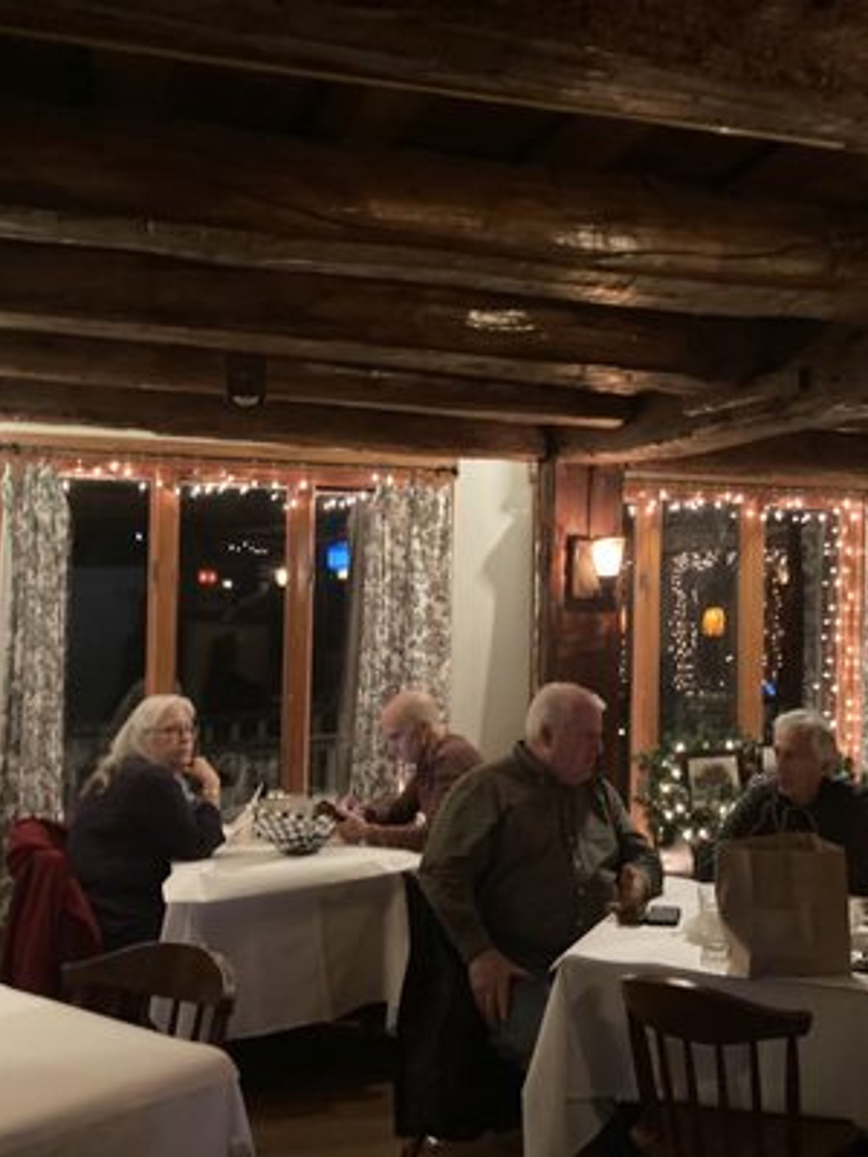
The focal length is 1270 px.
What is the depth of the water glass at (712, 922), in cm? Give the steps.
Opposite edges: (705, 885), (717, 969)
Actual span ≈ 21.9 cm
Span in pixels = √((717 − 705)² + (969 − 885)²) = 85 px
Distance from the camera = focal length × actual span / span in pixels = 1270 × 21.9 / 85 = 327.2 cm
